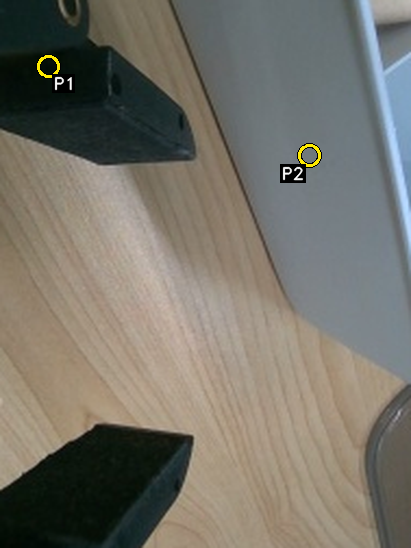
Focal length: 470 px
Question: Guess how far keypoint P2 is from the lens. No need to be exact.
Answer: 5 inches

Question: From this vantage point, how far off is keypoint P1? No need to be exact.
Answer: 3 inches

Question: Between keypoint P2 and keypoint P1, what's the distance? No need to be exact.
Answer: 3 inches

